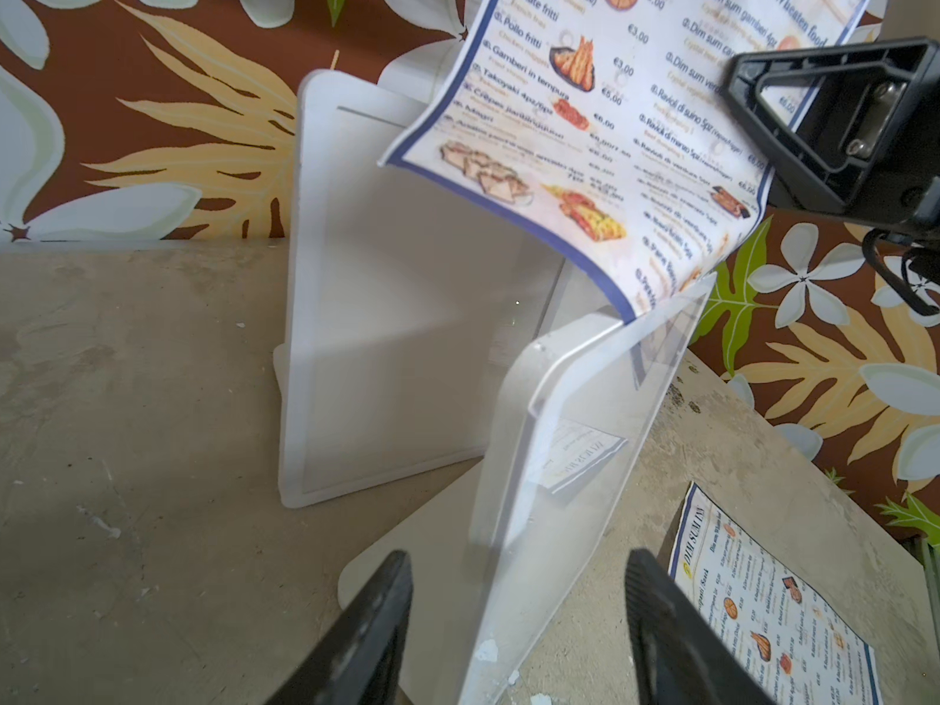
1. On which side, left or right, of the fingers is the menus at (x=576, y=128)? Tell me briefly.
The menus at (x=576, y=128) lies to the gripper's right.
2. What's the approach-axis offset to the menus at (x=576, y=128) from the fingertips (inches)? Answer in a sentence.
Projected onto the approach axis, the distance from the fingertips to the menus at (x=576, y=128) comes to 4.6 inches.
